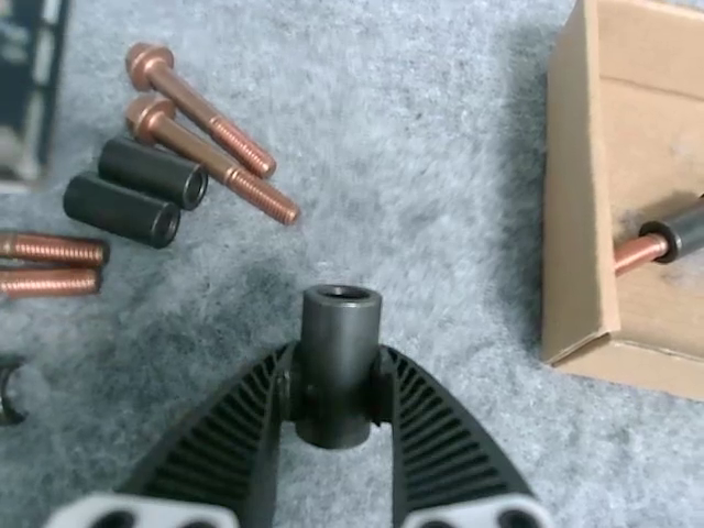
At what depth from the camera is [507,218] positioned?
197 millimetres

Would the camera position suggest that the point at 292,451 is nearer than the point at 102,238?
Yes

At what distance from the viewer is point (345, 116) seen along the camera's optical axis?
0.209m

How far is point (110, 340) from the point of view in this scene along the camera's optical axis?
0.157 metres

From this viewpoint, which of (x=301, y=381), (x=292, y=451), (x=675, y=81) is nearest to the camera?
(x=301, y=381)

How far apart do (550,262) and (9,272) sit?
7.10 inches

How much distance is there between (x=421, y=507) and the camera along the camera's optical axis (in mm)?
78

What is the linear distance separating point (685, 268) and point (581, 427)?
8.1 centimetres

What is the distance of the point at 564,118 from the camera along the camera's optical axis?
197mm

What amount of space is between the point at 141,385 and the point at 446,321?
0.101 meters

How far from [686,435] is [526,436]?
0.188 ft

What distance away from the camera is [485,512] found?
0.239 feet

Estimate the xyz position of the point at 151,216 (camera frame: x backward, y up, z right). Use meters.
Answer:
(-0.162, 0.016, -0.070)

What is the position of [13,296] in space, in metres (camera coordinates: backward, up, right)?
(-0.157, -0.010, -0.111)

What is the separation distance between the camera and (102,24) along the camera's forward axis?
0.214 meters

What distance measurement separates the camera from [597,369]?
6.39 inches

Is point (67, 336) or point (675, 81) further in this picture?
point (675, 81)

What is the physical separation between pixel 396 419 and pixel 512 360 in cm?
8.5

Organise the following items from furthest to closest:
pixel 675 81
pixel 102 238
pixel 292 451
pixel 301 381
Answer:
pixel 675 81 → pixel 102 238 → pixel 292 451 → pixel 301 381

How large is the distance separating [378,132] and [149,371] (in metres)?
0.126

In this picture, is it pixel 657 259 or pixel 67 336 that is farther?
pixel 657 259

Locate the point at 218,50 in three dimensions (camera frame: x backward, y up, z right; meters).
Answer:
(-0.216, 0.093, -0.064)

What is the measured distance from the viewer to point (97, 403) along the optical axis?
14.9 cm
